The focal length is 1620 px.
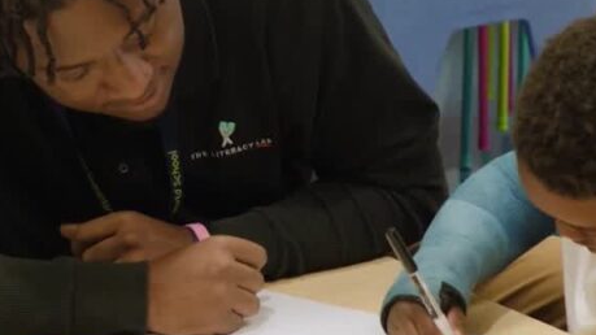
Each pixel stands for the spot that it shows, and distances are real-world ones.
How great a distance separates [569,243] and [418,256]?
0.47 feet

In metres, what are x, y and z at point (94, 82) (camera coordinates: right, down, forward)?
(-0.19, -0.08, 1.49)

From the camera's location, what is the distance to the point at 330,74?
1734 mm

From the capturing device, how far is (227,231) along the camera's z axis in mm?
1653

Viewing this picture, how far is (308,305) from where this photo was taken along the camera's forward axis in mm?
1571

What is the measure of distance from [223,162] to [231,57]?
0.11 metres

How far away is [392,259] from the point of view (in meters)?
1.71

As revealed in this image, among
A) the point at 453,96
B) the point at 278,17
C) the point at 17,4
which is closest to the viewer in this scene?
the point at 17,4

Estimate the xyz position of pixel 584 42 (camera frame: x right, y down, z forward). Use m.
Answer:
(0.23, -0.10, 1.28)

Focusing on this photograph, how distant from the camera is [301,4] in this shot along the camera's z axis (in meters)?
1.72

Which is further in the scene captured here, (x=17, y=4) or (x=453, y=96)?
(x=453, y=96)

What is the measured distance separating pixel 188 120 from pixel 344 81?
0.17 metres

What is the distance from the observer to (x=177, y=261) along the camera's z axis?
151cm

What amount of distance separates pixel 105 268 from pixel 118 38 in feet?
0.71

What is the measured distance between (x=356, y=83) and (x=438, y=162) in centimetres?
13

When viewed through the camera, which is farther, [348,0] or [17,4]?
[348,0]

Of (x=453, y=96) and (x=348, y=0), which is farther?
(x=453, y=96)

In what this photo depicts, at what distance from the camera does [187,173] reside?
1728mm

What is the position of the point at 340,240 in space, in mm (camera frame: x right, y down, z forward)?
(44, 76, 1675)

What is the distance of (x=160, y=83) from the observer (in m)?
1.57

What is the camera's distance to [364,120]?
175 cm

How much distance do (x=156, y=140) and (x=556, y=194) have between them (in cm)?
54

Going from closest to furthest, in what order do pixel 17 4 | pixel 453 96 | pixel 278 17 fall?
pixel 17 4 → pixel 278 17 → pixel 453 96
